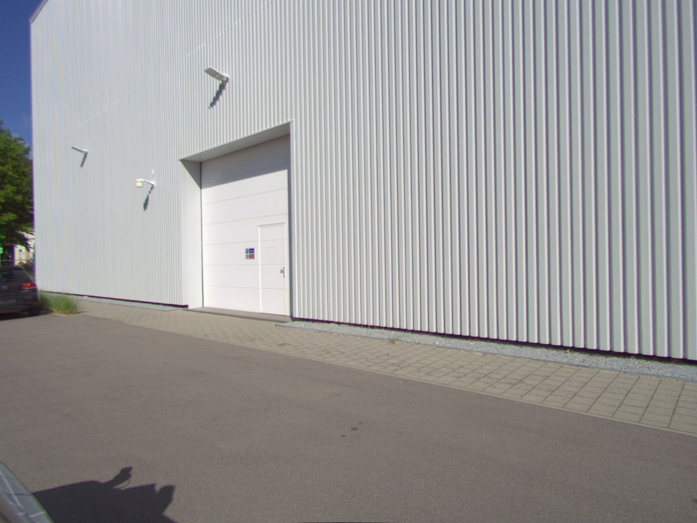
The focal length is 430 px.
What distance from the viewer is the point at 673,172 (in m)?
5.12

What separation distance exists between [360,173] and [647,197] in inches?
180

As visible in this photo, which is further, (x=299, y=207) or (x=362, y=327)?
(x=299, y=207)

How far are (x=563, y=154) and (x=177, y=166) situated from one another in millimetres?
10722

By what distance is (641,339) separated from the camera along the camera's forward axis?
5390 millimetres

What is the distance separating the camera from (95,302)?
53.8 ft

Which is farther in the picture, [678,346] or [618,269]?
[618,269]

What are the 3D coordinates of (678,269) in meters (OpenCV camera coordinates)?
(3.86, 0.08, 5.10)

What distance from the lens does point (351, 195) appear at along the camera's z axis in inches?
330

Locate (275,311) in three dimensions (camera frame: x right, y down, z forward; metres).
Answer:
(-1.84, 1.24, 10.98)

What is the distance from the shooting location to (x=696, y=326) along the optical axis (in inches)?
197

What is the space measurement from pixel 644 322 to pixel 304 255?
241 inches

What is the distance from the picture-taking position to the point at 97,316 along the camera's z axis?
12142 millimetres

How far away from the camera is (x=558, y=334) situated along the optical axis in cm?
592

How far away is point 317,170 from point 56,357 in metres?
5.66

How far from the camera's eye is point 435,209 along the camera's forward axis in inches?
283

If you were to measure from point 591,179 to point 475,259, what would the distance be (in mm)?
1903

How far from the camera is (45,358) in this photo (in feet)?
23.1

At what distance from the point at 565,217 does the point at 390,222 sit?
288 centimetres

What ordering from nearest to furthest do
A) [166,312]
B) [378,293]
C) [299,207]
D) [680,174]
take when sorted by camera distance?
[680,174] < [378,293] < [299,207] < [166,312]

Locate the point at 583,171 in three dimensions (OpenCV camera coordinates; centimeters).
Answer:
(310, -116, 573)

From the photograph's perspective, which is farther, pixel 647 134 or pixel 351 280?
pixel 351 280

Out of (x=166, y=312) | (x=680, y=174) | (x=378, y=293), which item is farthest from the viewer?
(x=166, y=312)
